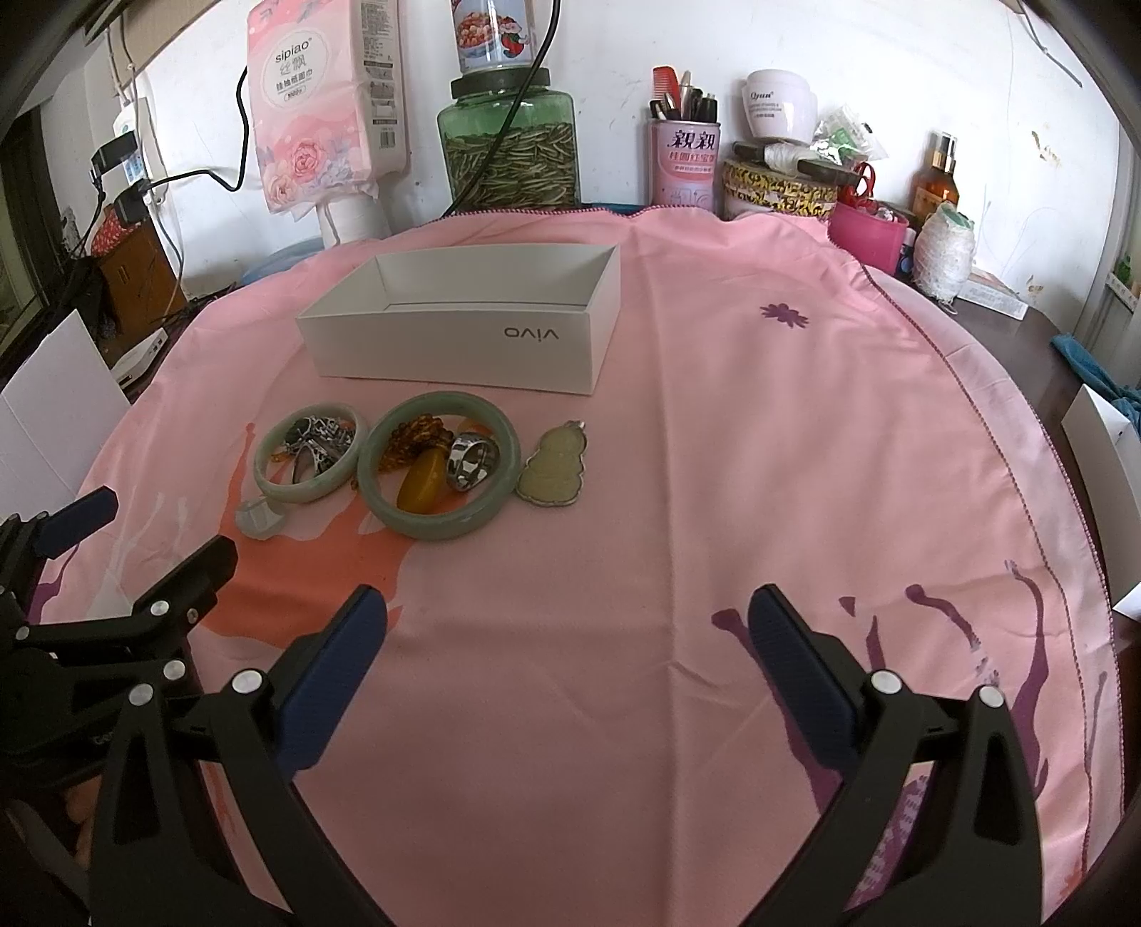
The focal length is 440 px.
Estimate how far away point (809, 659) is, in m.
0.07
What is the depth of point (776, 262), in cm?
30.5
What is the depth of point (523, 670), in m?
0.13
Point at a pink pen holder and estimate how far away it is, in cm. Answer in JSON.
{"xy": [683, 161], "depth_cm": 29.9}
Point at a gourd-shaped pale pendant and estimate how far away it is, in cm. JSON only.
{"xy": [557, 471], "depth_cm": 18.7}
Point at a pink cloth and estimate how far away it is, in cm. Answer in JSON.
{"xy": [714, 443], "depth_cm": 19.0}
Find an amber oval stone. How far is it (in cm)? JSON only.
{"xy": [423, 482], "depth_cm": 17.3}
